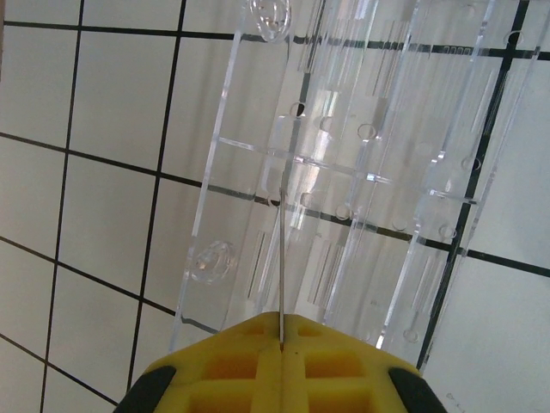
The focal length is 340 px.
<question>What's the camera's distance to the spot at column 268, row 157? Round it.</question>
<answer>22 centimeters.</answer>
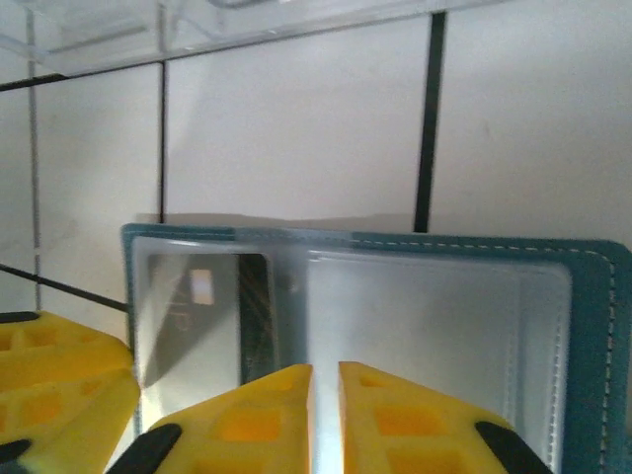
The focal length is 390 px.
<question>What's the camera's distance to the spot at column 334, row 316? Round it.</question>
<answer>11 centimeters.</answer>
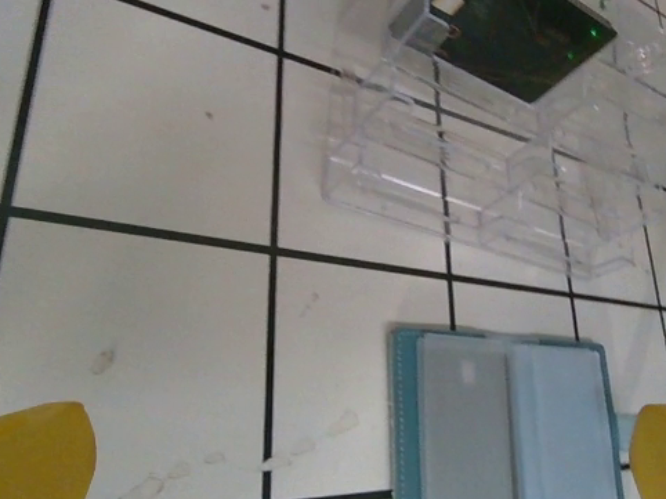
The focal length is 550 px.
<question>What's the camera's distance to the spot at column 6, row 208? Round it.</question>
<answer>19 centimeters.</answer>
